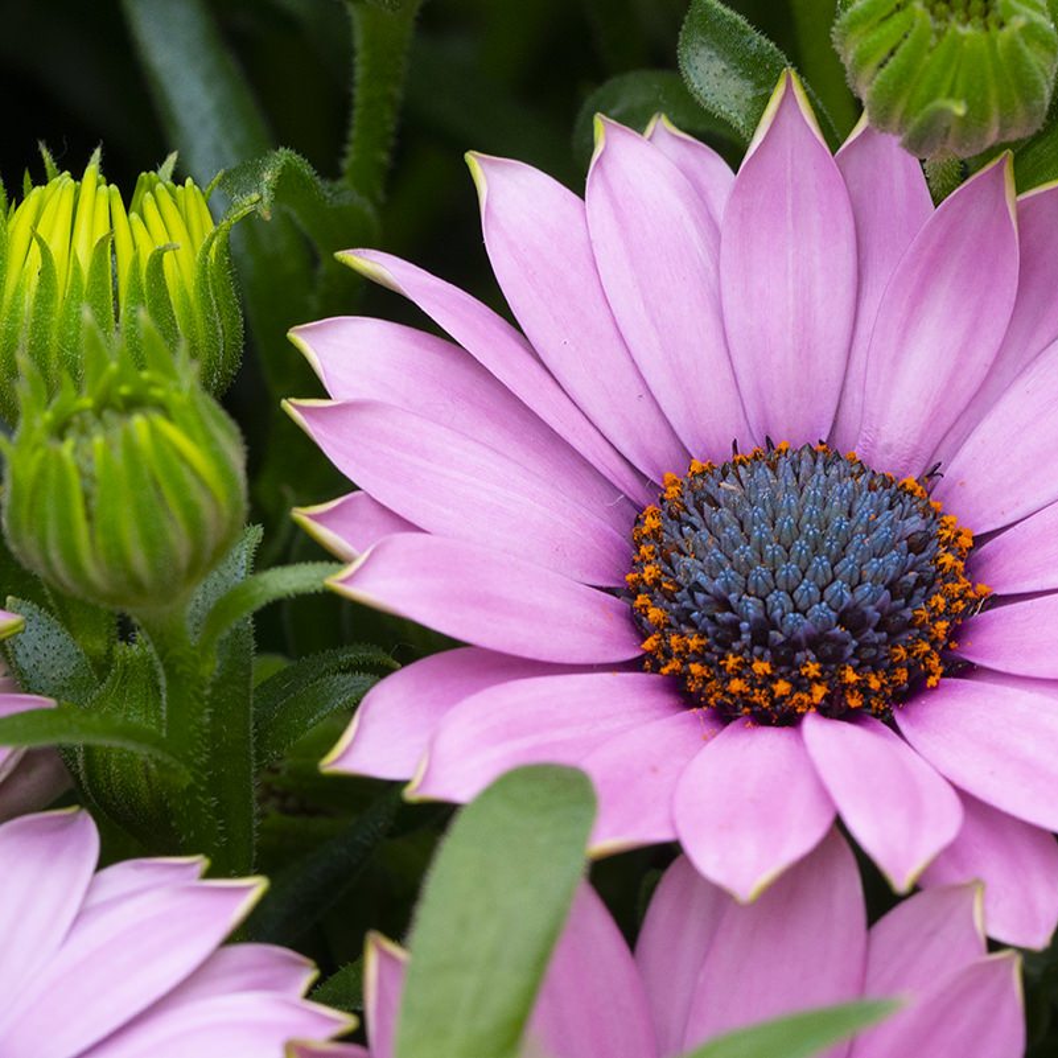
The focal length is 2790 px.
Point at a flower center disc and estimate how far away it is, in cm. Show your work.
Position in the image: (799, 583)
Edge pixels: (628, 577), (989, 593)
Apparent size = sqrt((989 - 628)**2 + (593 - 577)**2) = 361 px
Physical size ~ 2.0 cm
Distance from the camera = focal length * physical size / apparent size = 2790 * 2.0 / 361 = 15.5 cm
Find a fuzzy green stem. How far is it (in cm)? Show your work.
Position in the image: (206, 742)
Edge pixels: (175, 606), (235, 873)
Apparent size = sqrt((235 - 175)**2 + (873 - 606)**2) = 274 px
Physical size ~ 1.4 cm
Distance from the camera = focal length * physical size / apparent size = 2790 * 1.4 / 274 = 14.3 cm
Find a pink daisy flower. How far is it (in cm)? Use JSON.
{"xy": [819, 511], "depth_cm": 15.9}
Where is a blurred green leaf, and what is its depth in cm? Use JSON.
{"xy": [643, 106], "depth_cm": 16.5}
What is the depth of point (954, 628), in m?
0.153
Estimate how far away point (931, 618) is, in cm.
15.3
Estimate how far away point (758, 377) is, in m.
0.158
